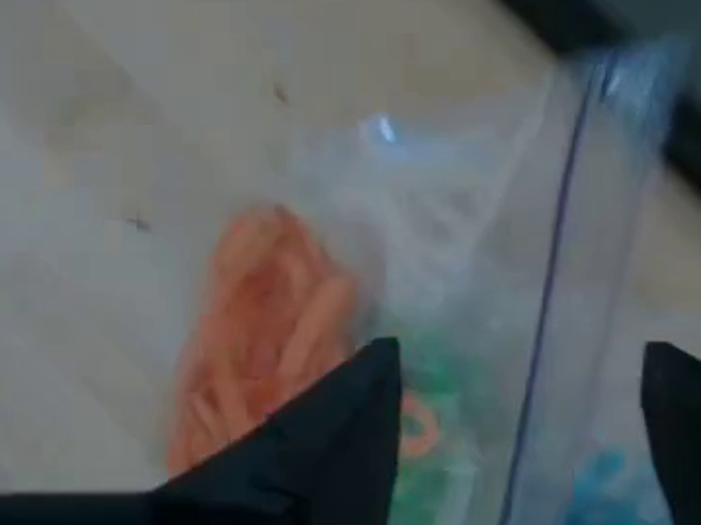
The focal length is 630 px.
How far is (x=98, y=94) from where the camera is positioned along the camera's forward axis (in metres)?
0.26

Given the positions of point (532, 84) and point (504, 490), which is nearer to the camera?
point (504, 490)

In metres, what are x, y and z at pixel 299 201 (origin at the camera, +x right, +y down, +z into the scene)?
(-0.018, -0.023, 0.243)

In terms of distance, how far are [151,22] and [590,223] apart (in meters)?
0.19

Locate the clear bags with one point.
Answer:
(508, 241)

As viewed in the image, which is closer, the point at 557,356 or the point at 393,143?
the point at 557,356

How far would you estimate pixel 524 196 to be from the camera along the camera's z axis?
23.5cm

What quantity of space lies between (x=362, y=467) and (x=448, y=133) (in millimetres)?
182

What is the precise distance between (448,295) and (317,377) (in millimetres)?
55

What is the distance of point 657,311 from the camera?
0.20 metres

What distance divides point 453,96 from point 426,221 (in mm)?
51

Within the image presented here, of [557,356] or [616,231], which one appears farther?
[616,231]

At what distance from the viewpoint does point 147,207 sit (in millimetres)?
248

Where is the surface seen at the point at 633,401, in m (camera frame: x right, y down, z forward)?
(0.092, 0.045, 0.195)

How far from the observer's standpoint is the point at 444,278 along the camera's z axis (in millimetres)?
226

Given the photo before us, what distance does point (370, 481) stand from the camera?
0.08 metres

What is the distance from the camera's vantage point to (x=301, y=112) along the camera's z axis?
24.8cm

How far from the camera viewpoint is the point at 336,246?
0.785 ft
